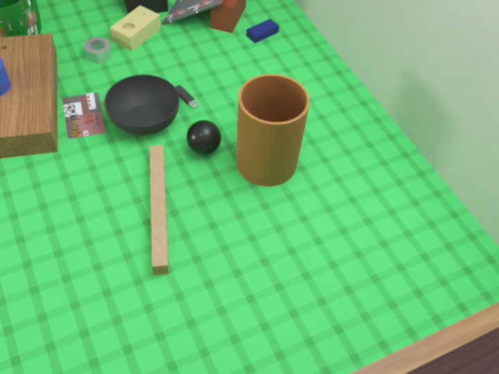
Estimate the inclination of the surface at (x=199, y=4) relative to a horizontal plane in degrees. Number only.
33
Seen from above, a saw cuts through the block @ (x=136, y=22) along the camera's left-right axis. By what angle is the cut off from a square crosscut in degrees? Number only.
30
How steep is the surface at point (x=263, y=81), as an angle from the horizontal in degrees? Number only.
90
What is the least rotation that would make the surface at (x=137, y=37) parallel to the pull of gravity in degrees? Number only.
1
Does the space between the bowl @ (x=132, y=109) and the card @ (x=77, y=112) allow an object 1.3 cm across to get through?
yes
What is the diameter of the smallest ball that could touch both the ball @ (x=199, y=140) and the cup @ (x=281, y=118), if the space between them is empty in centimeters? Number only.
2.4
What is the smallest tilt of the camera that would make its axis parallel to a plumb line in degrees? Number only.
37
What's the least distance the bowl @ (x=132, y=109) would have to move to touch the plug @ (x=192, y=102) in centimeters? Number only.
2.4
